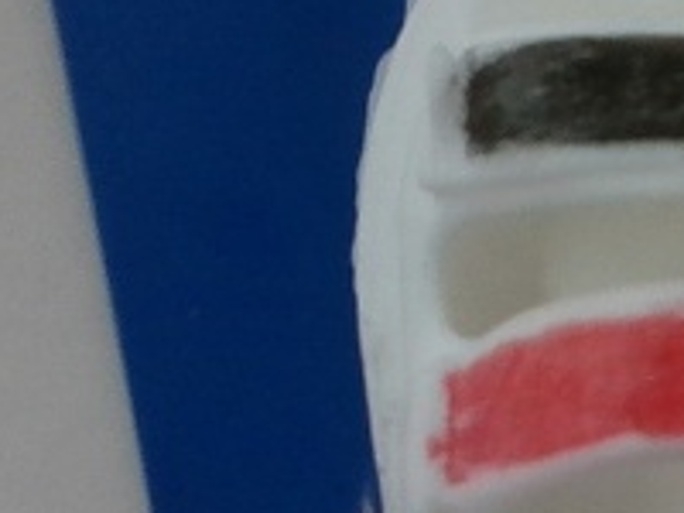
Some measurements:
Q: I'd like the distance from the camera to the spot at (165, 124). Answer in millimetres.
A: 210 mm
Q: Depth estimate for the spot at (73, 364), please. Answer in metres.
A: 0.212 m
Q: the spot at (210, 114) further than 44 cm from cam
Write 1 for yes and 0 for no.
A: 0
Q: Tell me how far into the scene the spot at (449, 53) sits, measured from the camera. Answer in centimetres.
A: 10.5 cm
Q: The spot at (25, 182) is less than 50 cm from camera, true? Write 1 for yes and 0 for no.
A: 1
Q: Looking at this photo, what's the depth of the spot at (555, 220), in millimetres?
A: 103 mm
